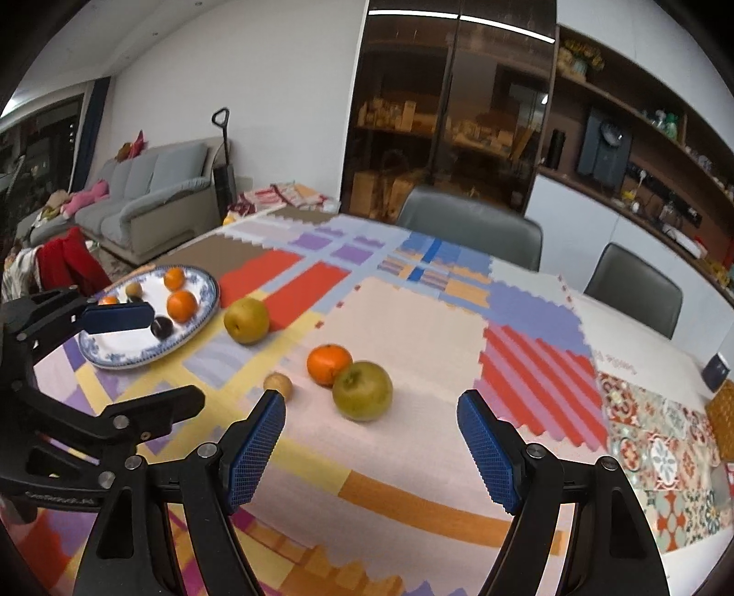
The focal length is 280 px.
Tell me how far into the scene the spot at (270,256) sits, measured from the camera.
Around 452 mm
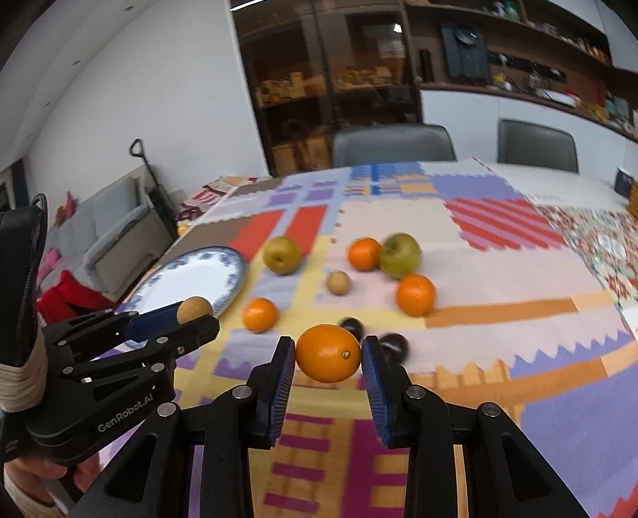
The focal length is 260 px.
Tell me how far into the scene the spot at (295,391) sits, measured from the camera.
Around 195 mm
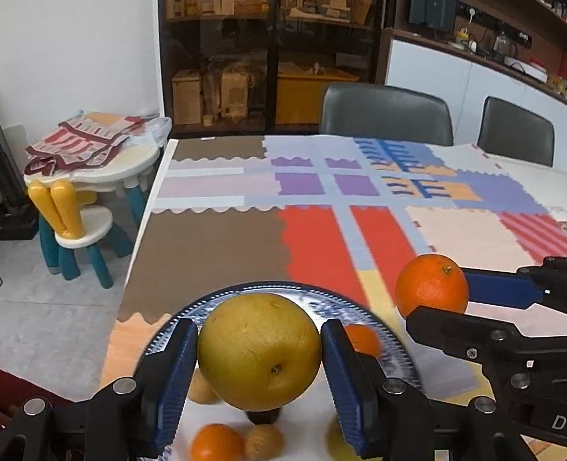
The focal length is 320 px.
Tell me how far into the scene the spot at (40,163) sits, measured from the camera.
Around 947 mm
